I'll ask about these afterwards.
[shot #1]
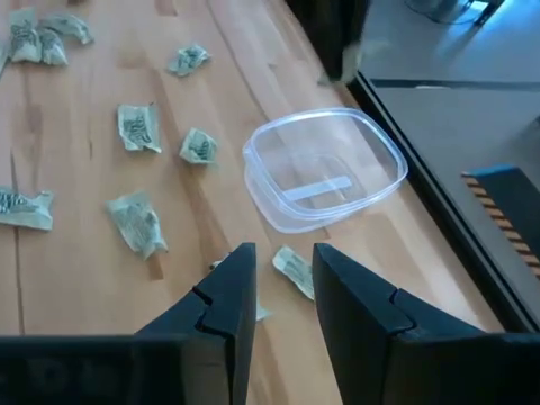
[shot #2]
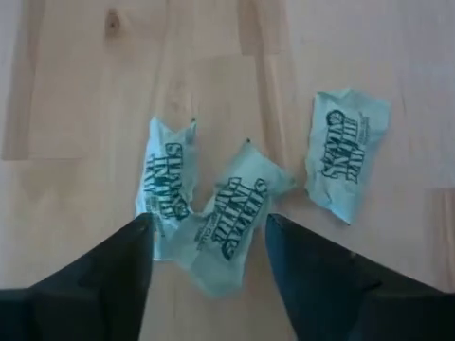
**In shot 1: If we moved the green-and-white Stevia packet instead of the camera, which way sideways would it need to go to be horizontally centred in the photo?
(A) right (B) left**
A

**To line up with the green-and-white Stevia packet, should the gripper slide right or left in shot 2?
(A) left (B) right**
B

